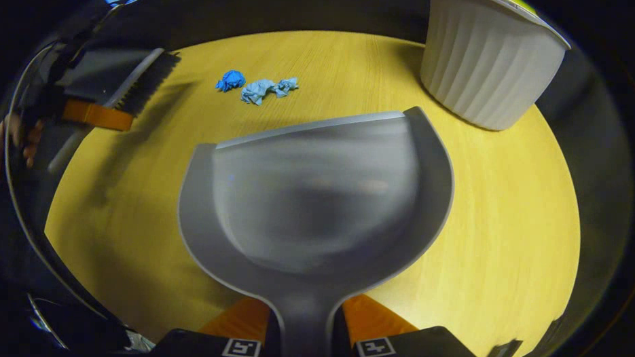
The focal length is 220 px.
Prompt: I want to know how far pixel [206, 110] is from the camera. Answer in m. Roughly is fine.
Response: Roughly 0.28 m

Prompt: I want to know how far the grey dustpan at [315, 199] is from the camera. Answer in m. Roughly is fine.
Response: Roughly 0.16 m

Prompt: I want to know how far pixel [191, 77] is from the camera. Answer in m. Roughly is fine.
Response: Roughly 0.34 m

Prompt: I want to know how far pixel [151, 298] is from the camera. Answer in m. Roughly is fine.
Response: Roughly 0.15 m

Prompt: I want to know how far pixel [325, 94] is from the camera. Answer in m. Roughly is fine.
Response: Roughly 0.28 m

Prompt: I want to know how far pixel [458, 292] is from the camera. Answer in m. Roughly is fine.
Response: Roughly 0.15 m

